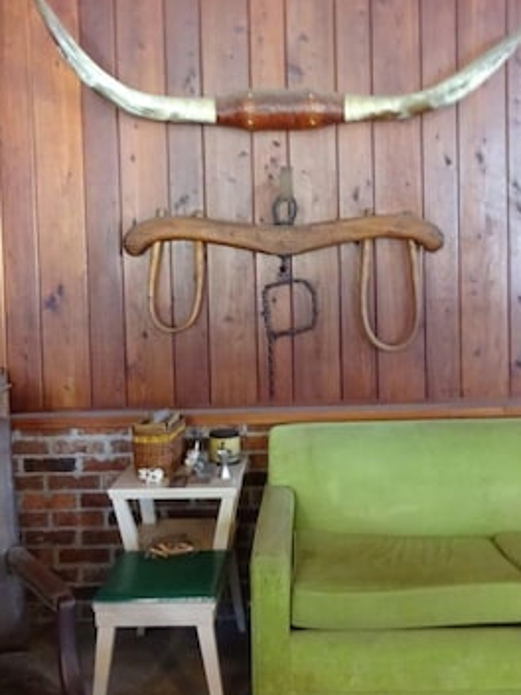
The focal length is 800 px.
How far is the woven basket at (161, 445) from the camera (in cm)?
257.6
